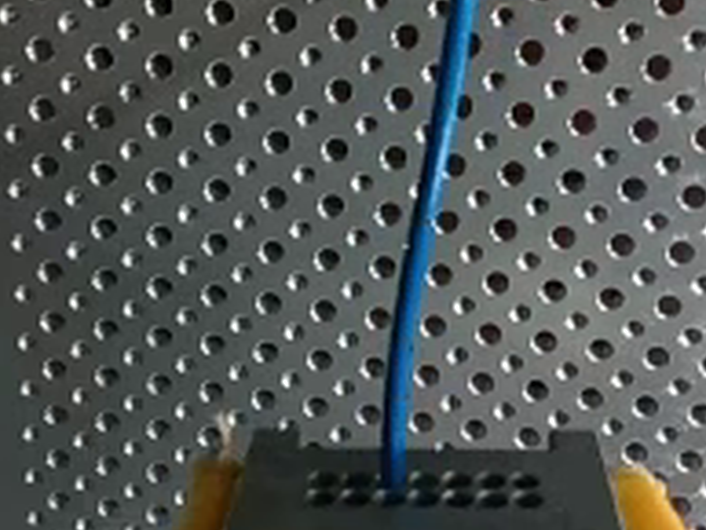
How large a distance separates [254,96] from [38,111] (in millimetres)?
77

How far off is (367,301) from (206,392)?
7.6cm

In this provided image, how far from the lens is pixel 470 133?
1.196 feet

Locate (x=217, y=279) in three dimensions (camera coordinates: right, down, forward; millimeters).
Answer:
(-48, 5, 398)

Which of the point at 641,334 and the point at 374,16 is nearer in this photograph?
the point at 374,16

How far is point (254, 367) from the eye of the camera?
409 millimetres

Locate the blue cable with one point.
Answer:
(418, 268)

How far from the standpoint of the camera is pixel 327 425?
0.41 meters

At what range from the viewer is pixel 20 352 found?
0.42m

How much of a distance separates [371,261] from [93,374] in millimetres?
118

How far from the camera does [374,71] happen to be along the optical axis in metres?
0.36

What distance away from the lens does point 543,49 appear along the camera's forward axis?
35.4 centimetres

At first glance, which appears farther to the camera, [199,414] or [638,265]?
[199,414]

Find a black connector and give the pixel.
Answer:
[418, 524]

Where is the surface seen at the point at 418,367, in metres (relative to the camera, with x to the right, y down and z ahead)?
(0.024, 0.038, 0.401)

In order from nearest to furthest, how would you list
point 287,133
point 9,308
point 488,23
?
point 488,23, point 287,133, point 9,308

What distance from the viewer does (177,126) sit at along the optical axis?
0.38 metres

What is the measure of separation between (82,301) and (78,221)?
1.29 inches

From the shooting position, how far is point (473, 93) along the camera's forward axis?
0.36m
